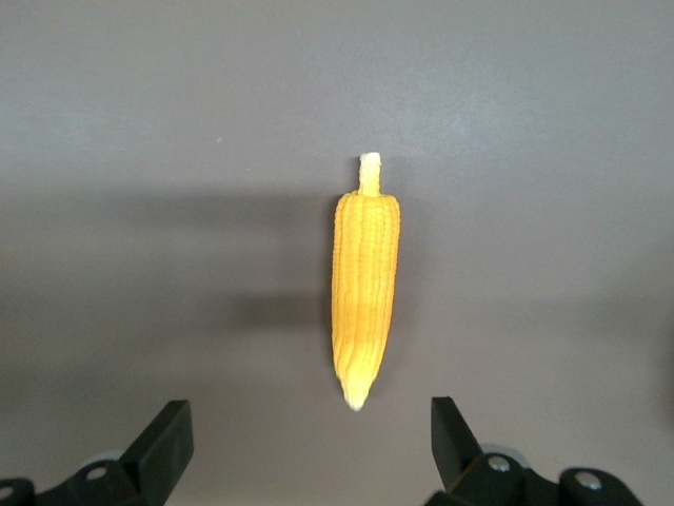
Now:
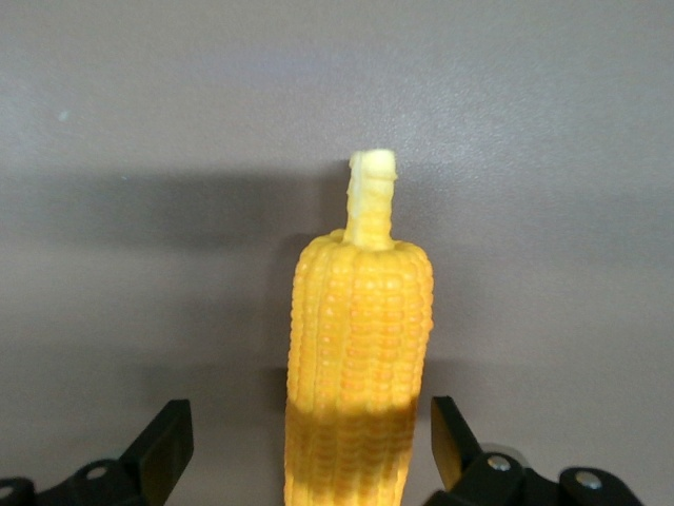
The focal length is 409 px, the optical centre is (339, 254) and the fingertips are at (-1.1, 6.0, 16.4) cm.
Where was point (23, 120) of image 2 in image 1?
[198, 145]
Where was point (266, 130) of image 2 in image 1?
[319, 143]
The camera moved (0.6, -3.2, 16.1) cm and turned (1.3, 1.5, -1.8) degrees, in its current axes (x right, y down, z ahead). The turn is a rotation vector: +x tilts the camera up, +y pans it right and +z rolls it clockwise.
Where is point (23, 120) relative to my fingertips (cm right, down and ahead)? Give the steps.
Match in image 1: (198, 145)
Lens distortion: small
Corrected for the turn = (198, 145) rotated by (-1.3, -1.5, 1.8) degrees = (190, 149)
Disparity in x = 190 - 23 = 167 px
Pixels from centre = 190 - 339 = -149 px
Depth = (focal length * move right - pixels from centre * move ahead) / disparity = (409 * 0.6 - (-149) * 16.1) / 167 = (245.4 - (-2398.9)) / 167 = 2644.3 / 167 = 15.8 cm
Right of the camera: about -12.4 cm
Down from the camera: about -5.2 cm
From the fingertips = (right, down, depth) - fingertips = (-12.4, -5.2, 15.8) - (-1.1, 6.0, 16.4) = (-11.3, -11.2, -0.6) cm
Is that point where the fingertips would close? no
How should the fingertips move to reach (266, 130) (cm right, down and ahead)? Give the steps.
Match in image 1: (319, 143)
Lens distortion: small
Corrected for the turn = (319, 143) rotated by (-1.3, -1.5, 1.8) degrees = (312, 152)
Disparity in x = 312 - 266 = 46 px
Pixels from centre = 312 - 339 = -27 px
Depth = (focal length * move right - pixels from centre * move ahead) / disparity = (409 * 0.6 - (-27) * 16.1) / 46 = (245.4 - (-434.7)) / 46 = 680.1 / 46 = 14.8 cm
Right of the camera = (x - centre x) * depth / focal length = (266 - 339) * 14.8 / 409 = -2.6 cm
Down from the camera = (y - centre y) * depth / focal length = (130 - 254) * 14.8 / 409 = -4.5 cm
From the fingertips = (right, down, depth) - fingertips = (-2.6, -4.5, 14.8) - (-1.1, 6.0, 16.4) = (-1.5, -10.5, -1.6) cm
Is that point where the fingertips would close? no
